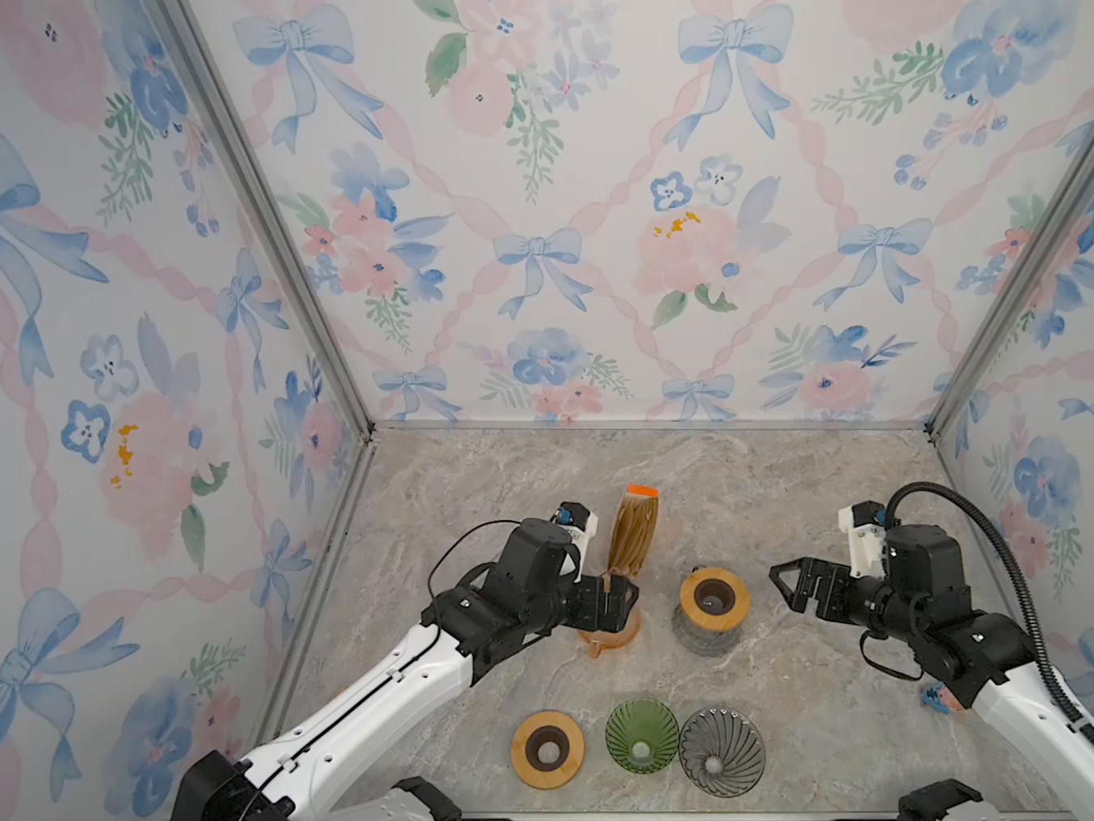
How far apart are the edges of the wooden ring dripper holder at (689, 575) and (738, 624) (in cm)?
9.8
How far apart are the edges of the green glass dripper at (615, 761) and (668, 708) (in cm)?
9.8
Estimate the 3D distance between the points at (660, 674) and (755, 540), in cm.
30.9
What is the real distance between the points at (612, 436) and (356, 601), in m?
0.570
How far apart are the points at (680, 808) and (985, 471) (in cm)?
83.5
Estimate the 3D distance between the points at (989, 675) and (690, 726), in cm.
37.6
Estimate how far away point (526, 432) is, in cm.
124.4
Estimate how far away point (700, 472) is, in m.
1.179
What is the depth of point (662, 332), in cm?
111.8
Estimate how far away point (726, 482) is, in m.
1.158
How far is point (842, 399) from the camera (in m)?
1.244
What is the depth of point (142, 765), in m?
0.689
